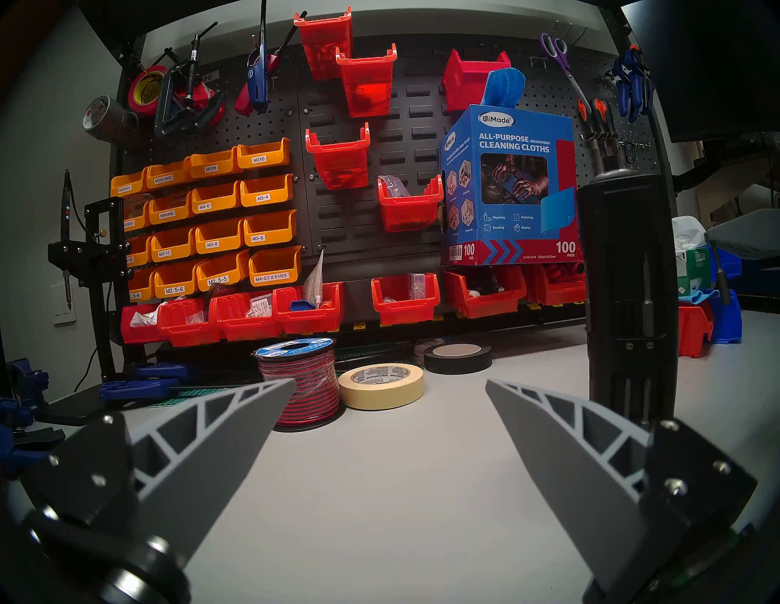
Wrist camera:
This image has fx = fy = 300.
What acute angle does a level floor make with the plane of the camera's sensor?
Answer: 85 degrees
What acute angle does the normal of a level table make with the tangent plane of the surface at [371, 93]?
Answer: 88 degrees
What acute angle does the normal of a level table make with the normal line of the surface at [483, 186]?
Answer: 86 degrees
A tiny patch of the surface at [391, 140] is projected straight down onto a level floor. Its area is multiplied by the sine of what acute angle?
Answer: 0 degrees
